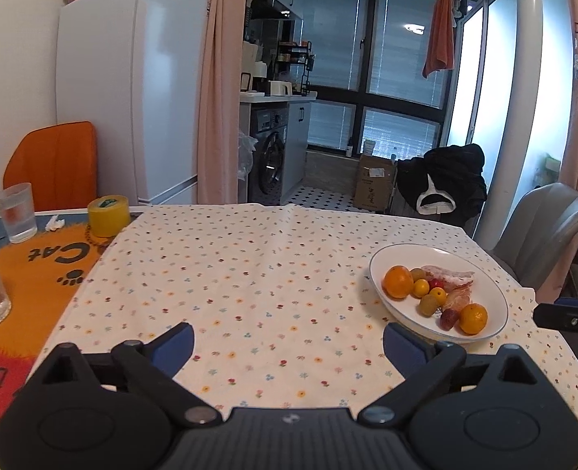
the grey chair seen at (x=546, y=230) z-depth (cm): 87.2
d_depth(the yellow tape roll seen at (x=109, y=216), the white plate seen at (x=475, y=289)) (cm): 6.6
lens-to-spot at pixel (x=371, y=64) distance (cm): 242.1
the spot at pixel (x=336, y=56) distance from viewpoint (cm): 252.0
